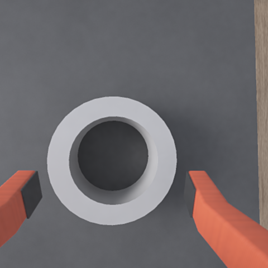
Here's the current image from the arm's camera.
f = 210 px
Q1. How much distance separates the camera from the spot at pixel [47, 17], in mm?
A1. Maybe 224 millimeters.

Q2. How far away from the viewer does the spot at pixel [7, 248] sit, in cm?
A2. The spot at pixel [7, 248] sits about 21.6 centimeters away.

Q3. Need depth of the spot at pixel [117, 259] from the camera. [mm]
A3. 228 millimeters or so.

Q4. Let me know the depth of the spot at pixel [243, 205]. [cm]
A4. It's about 24.5 centimeters away.

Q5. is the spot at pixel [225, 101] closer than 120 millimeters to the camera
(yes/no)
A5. no

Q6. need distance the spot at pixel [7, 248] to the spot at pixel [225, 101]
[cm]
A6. 28.2 centimeters

